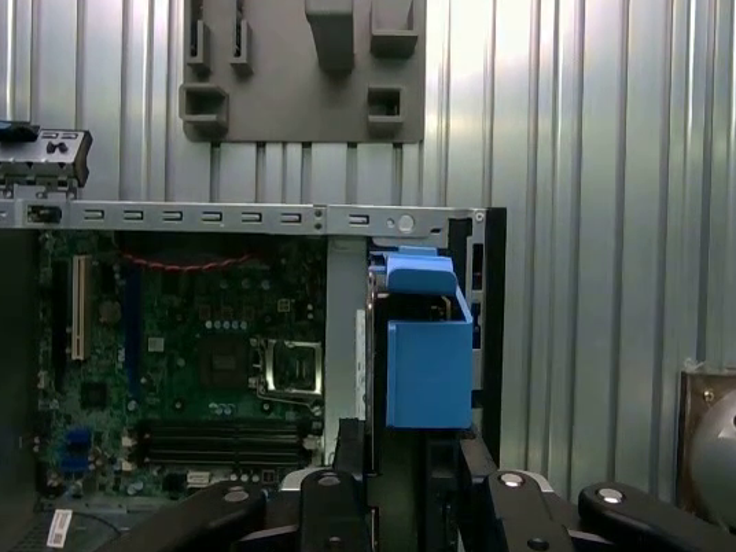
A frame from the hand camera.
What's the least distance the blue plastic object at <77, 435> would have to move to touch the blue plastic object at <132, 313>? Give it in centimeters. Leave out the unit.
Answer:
5
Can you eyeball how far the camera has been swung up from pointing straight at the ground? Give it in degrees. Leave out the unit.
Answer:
5
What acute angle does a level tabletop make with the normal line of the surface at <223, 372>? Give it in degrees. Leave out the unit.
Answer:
89
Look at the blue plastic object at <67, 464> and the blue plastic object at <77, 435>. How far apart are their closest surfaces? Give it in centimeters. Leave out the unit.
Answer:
1
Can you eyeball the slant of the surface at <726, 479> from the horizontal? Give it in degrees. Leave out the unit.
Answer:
73
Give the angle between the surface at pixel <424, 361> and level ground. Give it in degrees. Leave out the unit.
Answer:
2
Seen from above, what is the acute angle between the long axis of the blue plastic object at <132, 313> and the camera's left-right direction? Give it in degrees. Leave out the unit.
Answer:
89
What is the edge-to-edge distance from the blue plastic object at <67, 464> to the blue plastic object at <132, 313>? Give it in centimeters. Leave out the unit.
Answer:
6
